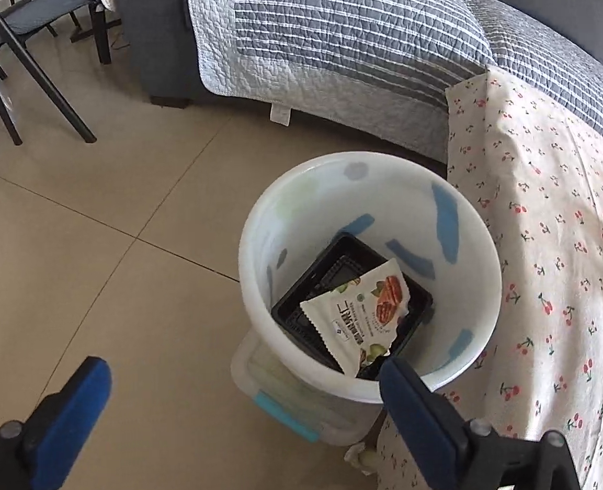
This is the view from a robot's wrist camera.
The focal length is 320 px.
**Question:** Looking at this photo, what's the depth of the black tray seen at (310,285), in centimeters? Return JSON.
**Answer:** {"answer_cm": 31.0}

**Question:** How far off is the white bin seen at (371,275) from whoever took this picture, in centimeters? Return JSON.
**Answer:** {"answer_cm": 27.6}

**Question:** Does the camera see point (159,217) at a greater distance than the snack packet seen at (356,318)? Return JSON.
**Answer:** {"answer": true}

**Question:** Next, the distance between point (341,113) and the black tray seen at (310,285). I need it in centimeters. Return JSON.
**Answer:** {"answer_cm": 41.3}

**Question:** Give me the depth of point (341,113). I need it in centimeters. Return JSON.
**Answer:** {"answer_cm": 58.9}

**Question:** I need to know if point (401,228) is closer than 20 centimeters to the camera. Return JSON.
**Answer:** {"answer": false}

